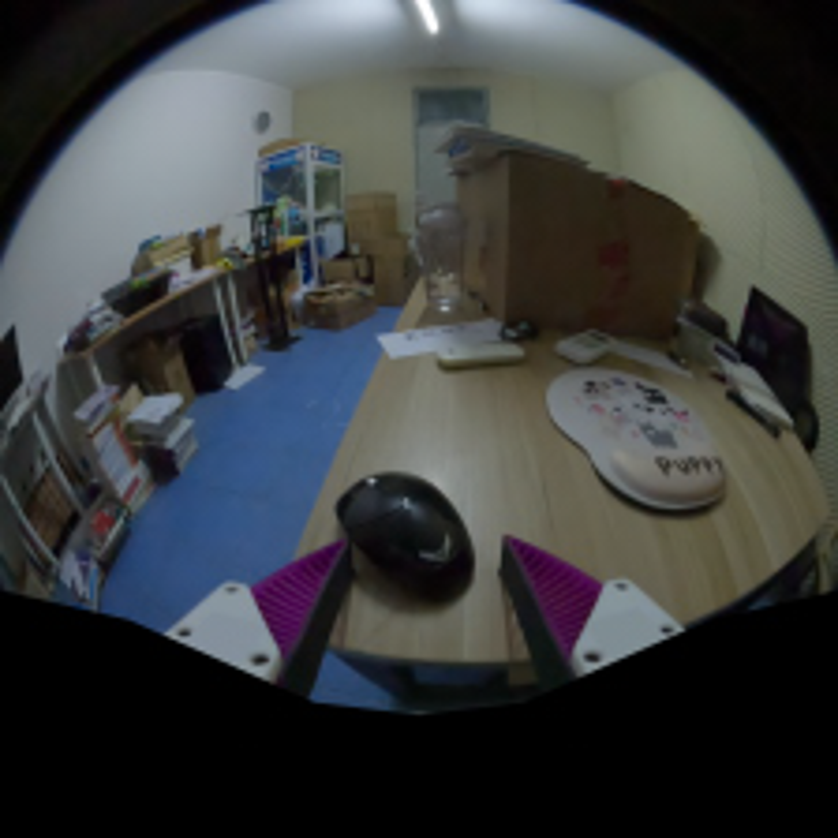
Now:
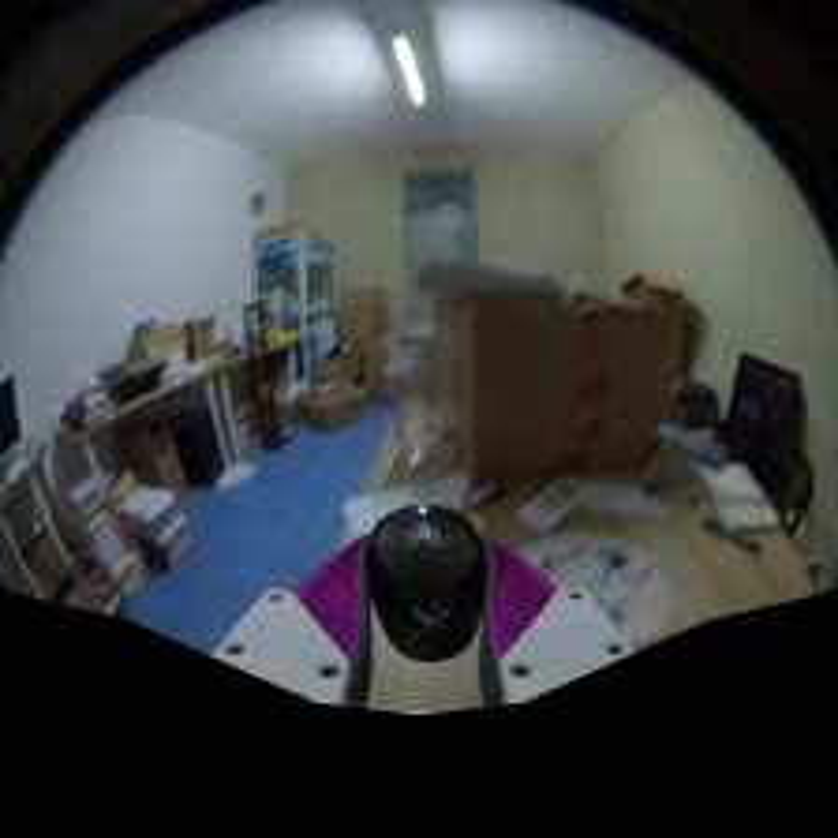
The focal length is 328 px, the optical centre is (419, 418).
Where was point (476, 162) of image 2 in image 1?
[492, 84]
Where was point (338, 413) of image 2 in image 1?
[347, 311]
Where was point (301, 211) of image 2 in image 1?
[307, 126]
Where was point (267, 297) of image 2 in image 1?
[274, 204]
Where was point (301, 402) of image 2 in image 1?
[309, 300]
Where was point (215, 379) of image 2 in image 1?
[222, 282]
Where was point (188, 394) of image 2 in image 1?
[195, 301]
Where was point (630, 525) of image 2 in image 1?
[661, 376]
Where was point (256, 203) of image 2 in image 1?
[260, 122]
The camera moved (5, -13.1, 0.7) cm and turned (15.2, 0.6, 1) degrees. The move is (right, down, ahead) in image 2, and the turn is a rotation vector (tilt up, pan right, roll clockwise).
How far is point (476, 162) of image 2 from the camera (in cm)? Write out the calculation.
Same point in image 1: (492, 84)
Lens distortion: too large to triangulate
Depth: about 308.6 cm
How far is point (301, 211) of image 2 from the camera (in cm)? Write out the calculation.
Same point in image 1: (307, 126)
Lens distortion: too large to triangulate
Depth: about 346.3 cm
